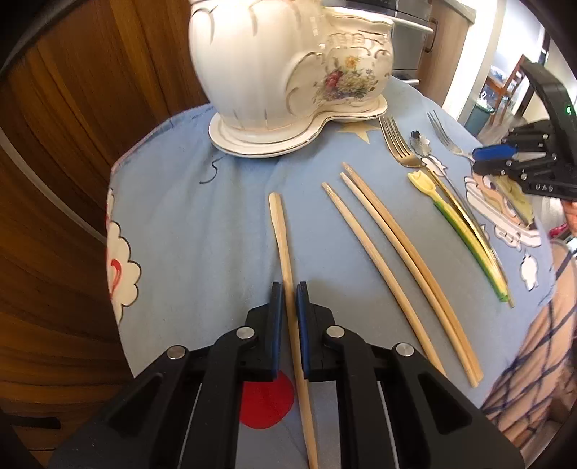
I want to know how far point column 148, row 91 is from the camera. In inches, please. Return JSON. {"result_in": 9.6}
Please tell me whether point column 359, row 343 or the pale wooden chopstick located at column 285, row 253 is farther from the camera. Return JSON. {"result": "pale wooden chopstick located at column 285, row 253"}
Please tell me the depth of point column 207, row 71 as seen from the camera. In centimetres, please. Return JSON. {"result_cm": 10.1}
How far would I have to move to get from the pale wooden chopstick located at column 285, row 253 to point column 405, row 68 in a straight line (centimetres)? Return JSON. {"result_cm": 76.7}
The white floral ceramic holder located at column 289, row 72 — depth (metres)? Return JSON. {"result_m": 0.102}
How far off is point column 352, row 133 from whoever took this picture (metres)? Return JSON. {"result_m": 0.191}
